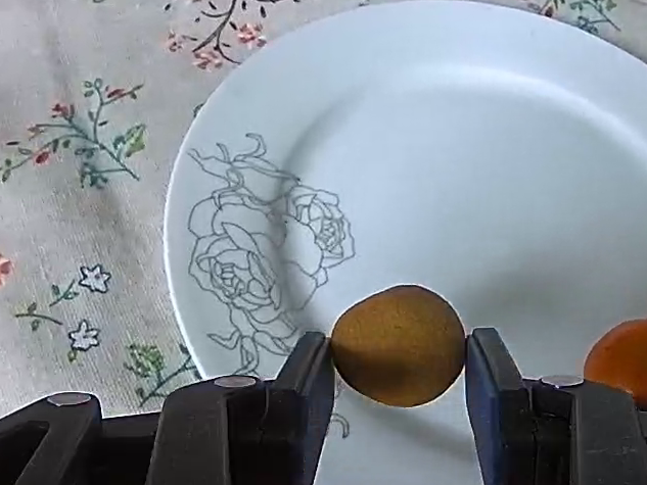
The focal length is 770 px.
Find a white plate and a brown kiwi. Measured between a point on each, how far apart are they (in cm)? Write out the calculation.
White plate: at (492, 157), depth ≈ 25.7 cm
Brown kiwi: at (401, 342), depth ≈ 14.2 cm
Offset across the image ≈ 4.7 cm
Depth offset = 25.7 − 14.2 = 11.5 cm
Straight-line distance = √(offset across the image² + depth offset²) = √(4.7² + 11.5²) = 12.4 cm
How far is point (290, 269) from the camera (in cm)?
21.3
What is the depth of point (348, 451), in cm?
17.7
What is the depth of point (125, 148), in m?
0.23
